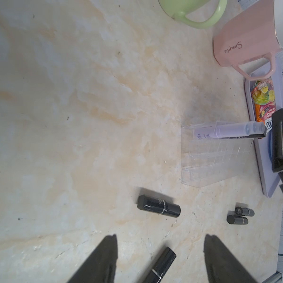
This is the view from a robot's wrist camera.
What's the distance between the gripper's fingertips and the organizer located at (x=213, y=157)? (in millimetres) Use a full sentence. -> From the fingertips, the distance to the organizer located at (x=213, y=157) comes to 270 mm.
